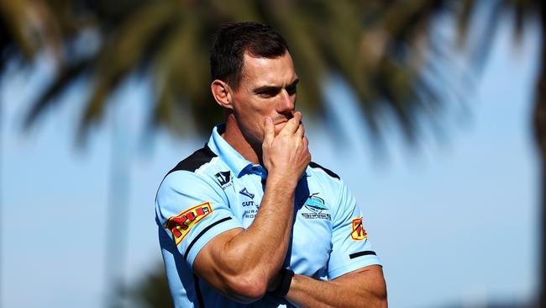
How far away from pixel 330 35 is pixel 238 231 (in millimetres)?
27361

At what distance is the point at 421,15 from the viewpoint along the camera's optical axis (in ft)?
84.6

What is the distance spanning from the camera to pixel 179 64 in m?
30.7

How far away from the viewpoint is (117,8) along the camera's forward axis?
105ft

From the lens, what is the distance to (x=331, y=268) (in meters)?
6.30

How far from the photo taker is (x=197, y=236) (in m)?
5.80

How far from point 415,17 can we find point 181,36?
23.5 ft

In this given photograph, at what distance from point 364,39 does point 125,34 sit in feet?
19.8

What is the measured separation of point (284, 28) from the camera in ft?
102

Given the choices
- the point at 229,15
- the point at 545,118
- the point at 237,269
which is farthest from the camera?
the point at 229,15

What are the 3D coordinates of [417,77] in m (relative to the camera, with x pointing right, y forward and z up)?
(4.02, 34.94, 2.11)

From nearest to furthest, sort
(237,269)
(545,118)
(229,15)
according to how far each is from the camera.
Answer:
(237,269), (545,118), (229,15)

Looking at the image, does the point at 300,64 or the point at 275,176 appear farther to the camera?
the point at 300,64

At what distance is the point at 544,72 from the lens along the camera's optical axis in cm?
1945

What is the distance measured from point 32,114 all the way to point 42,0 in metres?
7.05

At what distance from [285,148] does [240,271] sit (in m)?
0.69

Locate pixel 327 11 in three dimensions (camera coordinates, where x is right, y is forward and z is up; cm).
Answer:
(141, 3275, 370)

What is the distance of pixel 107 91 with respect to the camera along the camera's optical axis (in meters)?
31.5

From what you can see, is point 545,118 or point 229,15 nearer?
point 545,118

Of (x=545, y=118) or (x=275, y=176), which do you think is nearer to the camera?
(x=275, y=176)

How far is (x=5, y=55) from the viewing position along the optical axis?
88.4 ft

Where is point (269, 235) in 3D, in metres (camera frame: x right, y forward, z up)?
(-0.02, 5.64, -0.36)

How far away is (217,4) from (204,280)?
24.8 meters
